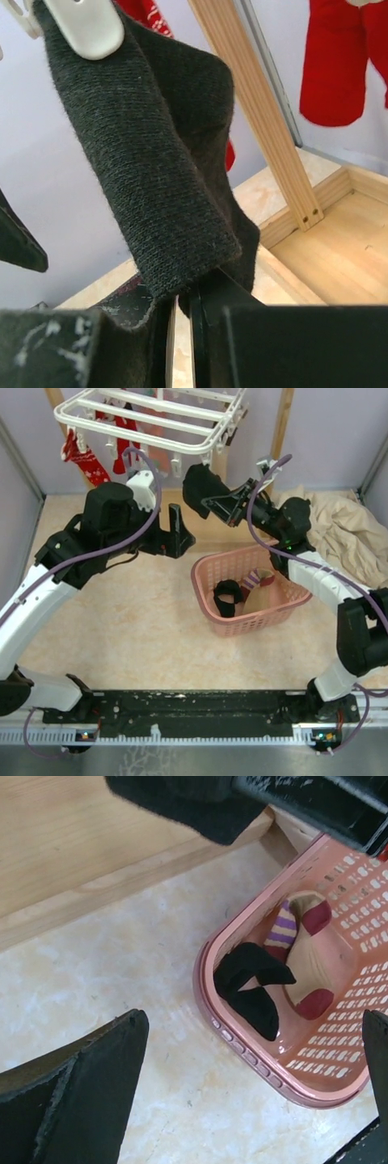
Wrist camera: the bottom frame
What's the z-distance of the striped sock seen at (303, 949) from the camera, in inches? Approximately 19.6 inches.
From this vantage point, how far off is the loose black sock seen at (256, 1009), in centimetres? Approximately 48.1 centimetres.
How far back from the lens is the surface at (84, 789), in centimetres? Approximately 53.2 centimetres.
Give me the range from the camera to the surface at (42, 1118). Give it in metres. Approximately 0.082 metres.
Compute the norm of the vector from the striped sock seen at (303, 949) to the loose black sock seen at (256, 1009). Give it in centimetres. Approximately 10.6 centimetres.
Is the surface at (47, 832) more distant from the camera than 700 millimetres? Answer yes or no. No.
